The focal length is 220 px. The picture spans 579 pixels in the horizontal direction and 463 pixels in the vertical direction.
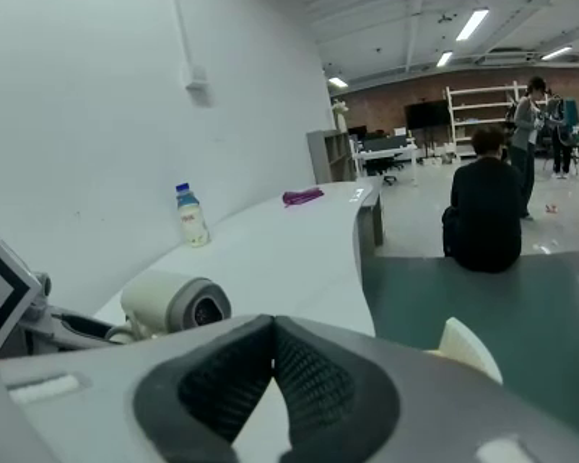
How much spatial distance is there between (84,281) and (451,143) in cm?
692.0

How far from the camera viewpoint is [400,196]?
355.8 cm

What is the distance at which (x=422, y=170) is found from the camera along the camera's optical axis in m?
4.759

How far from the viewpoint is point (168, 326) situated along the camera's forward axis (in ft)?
0.549

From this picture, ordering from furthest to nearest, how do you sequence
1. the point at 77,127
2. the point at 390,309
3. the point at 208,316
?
the point at 390,309
the point at 77,127
the point at 208,316

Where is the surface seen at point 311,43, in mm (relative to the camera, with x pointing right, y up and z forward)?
(264, 1975, 1835)

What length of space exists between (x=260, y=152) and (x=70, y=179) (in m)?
0.865

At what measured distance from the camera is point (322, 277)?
1.316 feet

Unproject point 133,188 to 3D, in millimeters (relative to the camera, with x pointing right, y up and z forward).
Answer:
(-459, 120, 545)

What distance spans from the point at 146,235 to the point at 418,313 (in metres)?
1.362

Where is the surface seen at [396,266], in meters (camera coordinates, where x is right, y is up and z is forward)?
(0.803, -0.269, 1.576)

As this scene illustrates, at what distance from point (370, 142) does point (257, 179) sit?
12.223ft

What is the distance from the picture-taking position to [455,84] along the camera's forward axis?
4.188 metres

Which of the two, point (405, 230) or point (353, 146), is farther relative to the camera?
point (353, 146)

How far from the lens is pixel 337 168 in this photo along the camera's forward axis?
196.9 cm

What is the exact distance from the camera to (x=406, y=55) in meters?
3.727

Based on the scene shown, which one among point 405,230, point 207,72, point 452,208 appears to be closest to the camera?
point 207,72

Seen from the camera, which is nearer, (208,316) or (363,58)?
(208,316)

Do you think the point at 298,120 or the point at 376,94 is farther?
the point at 376,94

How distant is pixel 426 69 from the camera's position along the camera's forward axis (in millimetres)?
4312

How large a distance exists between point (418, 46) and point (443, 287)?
4905mm

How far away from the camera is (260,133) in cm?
109.2

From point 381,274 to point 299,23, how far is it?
94.20 inches
